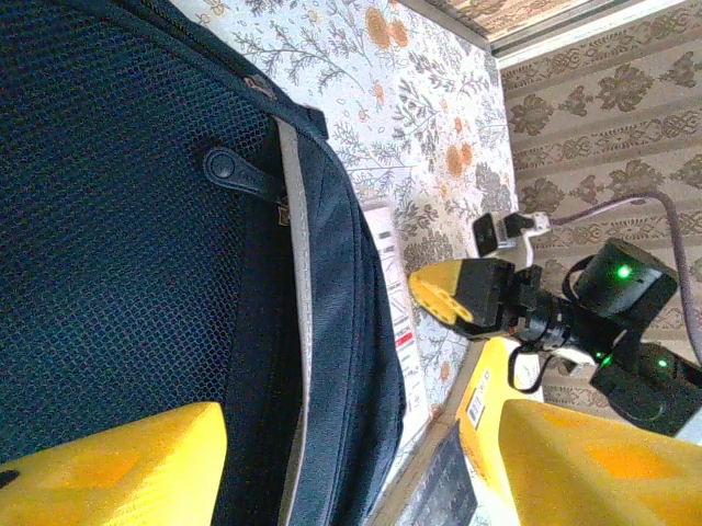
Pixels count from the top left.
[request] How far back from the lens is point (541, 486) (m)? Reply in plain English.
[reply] The distance from the camera to point (541, 486) is 0.075m.
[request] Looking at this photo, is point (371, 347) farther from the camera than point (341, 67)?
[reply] no
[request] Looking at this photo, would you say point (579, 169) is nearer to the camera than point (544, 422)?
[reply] no
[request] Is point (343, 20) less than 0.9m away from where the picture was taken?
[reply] yes
